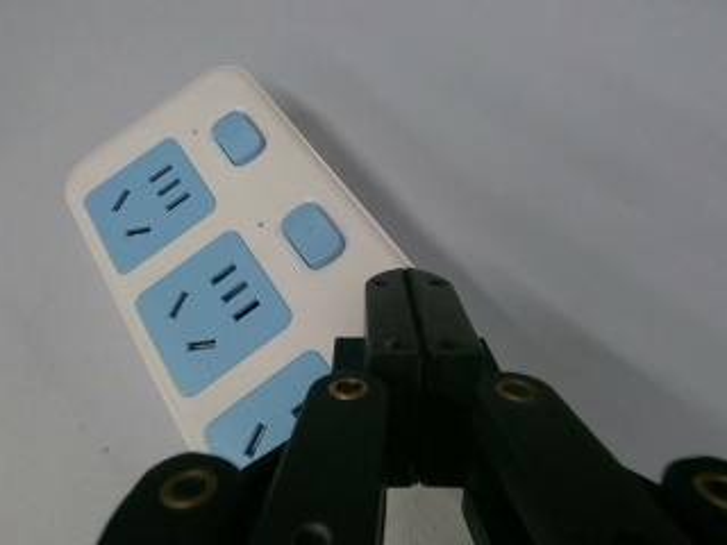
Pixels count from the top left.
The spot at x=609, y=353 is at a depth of 13.4 centimetres.
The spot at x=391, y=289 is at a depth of 9.2 centimetres.
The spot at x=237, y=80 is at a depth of 15.4 centimetres.
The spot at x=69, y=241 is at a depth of 18.2 centimetres.
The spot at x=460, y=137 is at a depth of 16.5 centimetres.
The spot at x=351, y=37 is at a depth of 18.9 centimetres.
